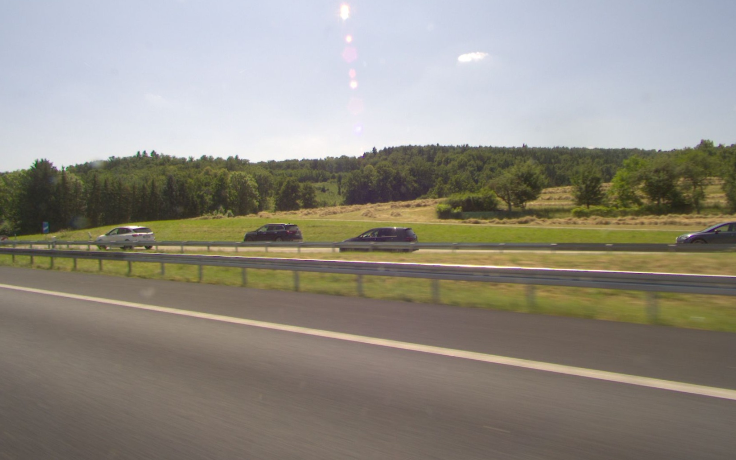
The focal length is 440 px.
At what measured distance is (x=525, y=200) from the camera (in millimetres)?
58020

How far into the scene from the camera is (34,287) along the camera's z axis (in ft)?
38.4

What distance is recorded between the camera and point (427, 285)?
1172 cm

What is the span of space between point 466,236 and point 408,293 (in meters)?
30.2

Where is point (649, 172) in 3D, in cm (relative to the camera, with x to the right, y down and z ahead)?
(3662, -718, 5689)

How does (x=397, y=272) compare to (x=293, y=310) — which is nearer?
(x=293, y=310)

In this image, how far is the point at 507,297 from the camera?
1028 cm

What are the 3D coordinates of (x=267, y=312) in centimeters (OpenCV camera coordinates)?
(-187, 148, 814)

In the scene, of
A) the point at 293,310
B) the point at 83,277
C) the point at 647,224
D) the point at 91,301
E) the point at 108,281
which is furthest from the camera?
the point at 647,224

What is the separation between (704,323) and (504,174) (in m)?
54.2

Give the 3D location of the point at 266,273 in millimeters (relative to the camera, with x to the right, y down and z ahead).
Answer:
(-3450, 1421, 14971)

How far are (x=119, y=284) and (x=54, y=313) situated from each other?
4631 millimetres

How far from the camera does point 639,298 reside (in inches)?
382

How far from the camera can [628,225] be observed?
4619cm

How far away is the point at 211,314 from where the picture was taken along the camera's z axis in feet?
25.7

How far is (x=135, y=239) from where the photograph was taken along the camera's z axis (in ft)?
98.7

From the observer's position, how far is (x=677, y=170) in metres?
52.6

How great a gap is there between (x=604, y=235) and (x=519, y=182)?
21484 millimetres

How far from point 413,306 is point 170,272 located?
1018 centimetres

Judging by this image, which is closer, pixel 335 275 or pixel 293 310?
pixel 293 310

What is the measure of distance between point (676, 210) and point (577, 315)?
58.3m

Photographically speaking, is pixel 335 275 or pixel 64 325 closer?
pixel 64 325

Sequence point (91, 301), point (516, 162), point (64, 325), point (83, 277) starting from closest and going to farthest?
1. point (64, 325)
2. point (91, 301)
3. point (83, 277)
4. point (516, 162)
